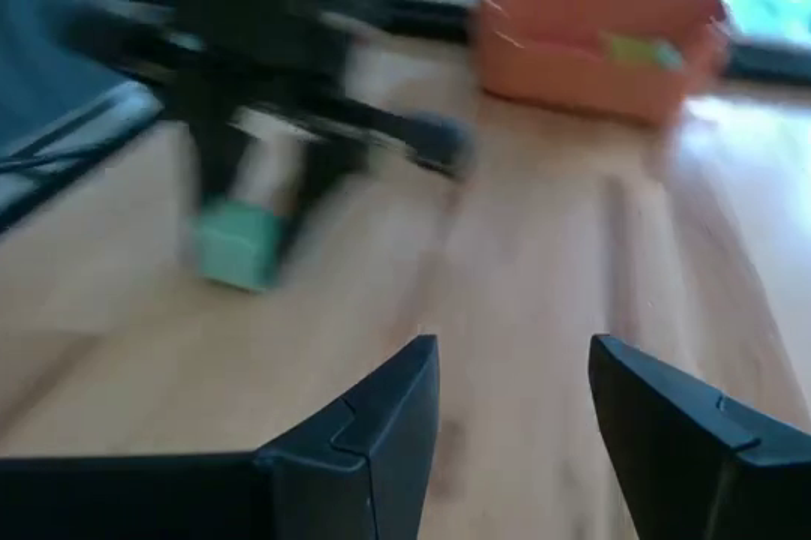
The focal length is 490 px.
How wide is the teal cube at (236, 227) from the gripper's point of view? Maybe 36 mm.
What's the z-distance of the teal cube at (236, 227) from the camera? Somewhere near 225 mm.
